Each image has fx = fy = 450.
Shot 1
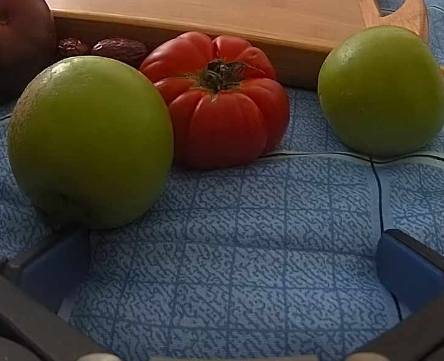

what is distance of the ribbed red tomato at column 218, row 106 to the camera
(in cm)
Looks like 16.9 centimetres.

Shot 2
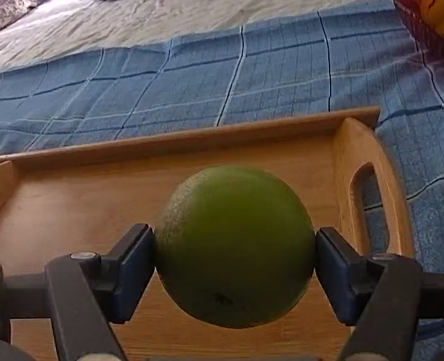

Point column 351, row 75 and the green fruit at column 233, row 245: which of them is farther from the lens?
Point column 351, row 75 is farther.

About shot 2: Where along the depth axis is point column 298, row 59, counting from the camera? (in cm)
Point column 298, row 59 sits about 51.1 centimetres away.

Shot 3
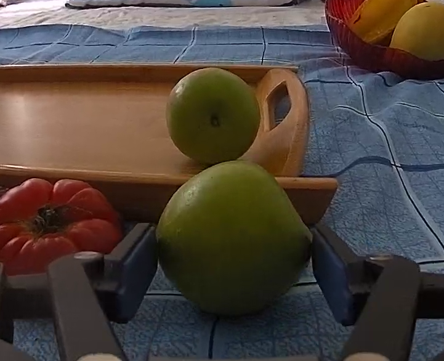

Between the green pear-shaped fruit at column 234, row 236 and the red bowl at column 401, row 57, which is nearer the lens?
Looks like the green pear-shaped fruit.

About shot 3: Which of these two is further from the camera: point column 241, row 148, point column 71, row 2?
Point column 71, row 2 sits farther back.

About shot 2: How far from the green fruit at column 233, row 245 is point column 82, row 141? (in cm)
My estimate is 39.4 centimetres.

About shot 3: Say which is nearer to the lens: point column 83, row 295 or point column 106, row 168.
Pretty sure it's point column 83, row 295.

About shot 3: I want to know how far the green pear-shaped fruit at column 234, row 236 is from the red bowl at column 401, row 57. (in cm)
Roughly 45.3 centimetres.

